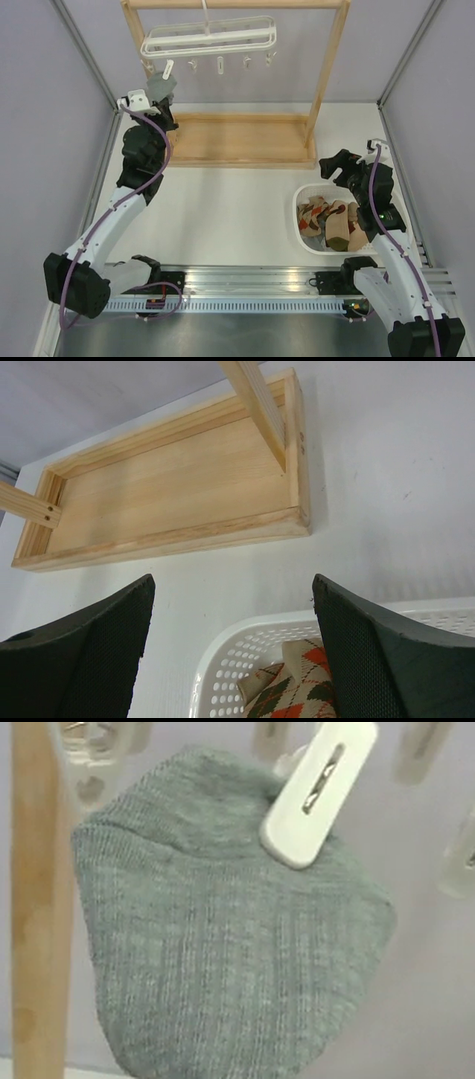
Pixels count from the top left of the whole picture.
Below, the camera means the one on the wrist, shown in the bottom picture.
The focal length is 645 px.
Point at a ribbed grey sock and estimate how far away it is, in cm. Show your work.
Location: (228, 961)
Endpoints: (113, 1055), (390, 903)
Size in pixels = sqrt((390 - 113)**2 + (1055 - 903)**2) = 316 px
Actual size ~ 6.2 cm
Depth = focal length * actual size / size in pixels = 645 * 6.2 / 316 = 12.7 cm
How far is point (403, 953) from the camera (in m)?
0.598
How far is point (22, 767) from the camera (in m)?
0.223
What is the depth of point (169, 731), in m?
0.472
